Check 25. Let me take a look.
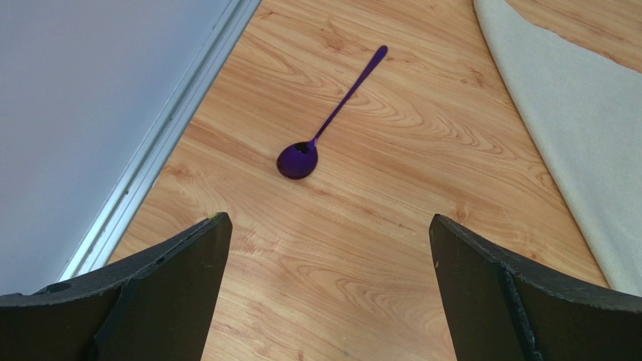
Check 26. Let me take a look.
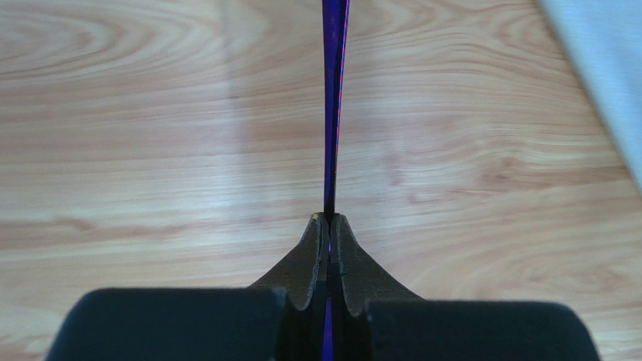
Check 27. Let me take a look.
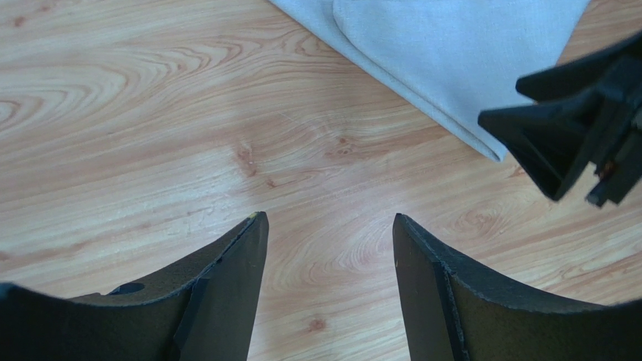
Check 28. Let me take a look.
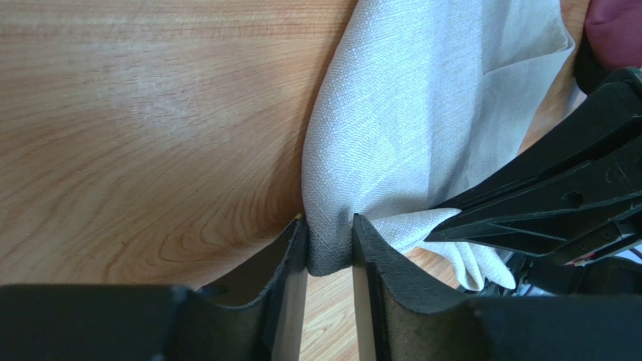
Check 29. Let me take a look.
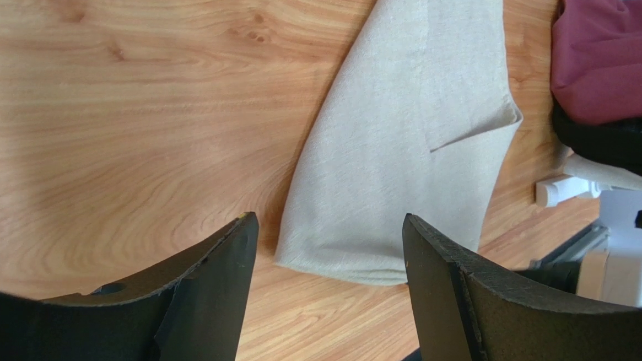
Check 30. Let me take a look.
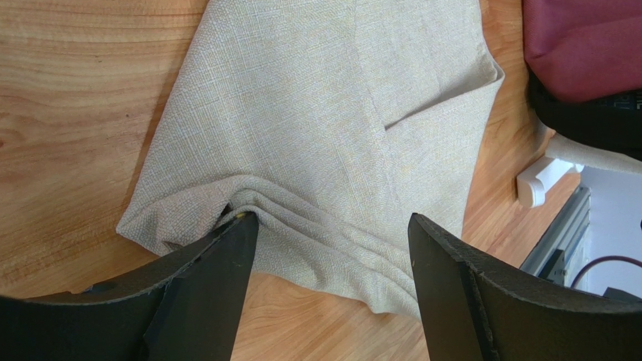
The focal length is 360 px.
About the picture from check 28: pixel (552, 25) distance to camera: 0.278 metres
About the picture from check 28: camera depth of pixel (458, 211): 0.204 metres
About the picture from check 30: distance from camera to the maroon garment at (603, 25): 0.334 metres
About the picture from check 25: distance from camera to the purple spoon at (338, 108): 0.418 metres
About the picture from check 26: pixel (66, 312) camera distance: 0.251 metres
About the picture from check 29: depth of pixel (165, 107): 0.181 metres
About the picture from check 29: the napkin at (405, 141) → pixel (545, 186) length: 0.267 metres
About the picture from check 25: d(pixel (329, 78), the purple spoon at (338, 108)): 0.041 metres
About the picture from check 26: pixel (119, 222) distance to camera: 0.237 metres
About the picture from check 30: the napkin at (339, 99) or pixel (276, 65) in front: pixel (276, 65)
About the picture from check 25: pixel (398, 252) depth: 0.384 metres
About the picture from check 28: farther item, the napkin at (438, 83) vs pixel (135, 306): the napkin at (438, 83)
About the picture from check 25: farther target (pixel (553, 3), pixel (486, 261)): pixel (553, 3)
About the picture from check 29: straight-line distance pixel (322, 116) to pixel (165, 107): 0.098 metres
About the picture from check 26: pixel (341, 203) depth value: 0.257 metres
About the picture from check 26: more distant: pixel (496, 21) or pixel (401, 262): pixel (401, 262)
